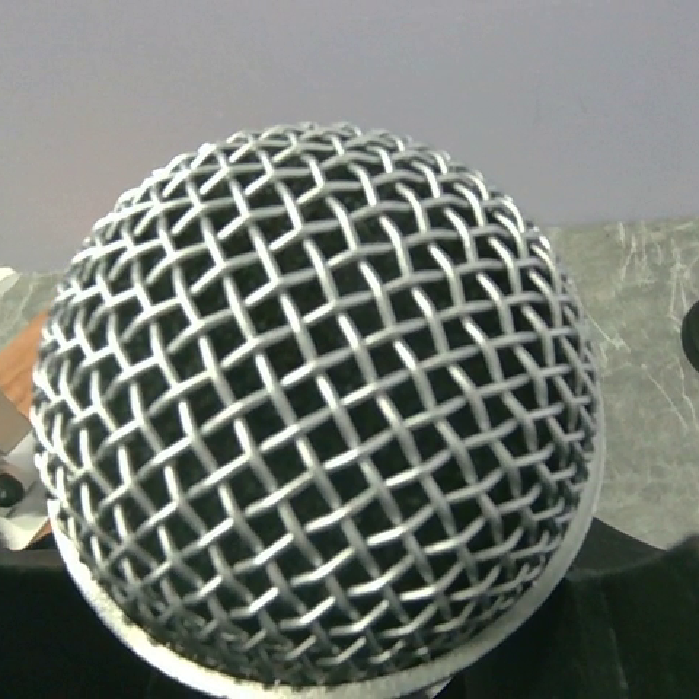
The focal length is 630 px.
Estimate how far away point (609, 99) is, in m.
0.529
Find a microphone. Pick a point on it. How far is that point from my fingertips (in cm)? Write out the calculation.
Where the fingertips would meet: at (364, 426), depth ≈ 14.9 cm
Microphone: at (321, 395), depth ≈ 6.0 cm
Forward = object depth − fingertip depth = 6.0 − 14.9 = -8.9 cm
Right of the fingertips ≈ -0.1 cm
Down from the fingertips ≈ -1.4 cm
Straight-line distance = √(forward² + right² + down²) = √((-8.9)² + (-0.1)² + (-1.4)²) = 9.0 cm
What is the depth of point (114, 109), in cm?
49.9
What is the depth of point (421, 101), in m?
0.517
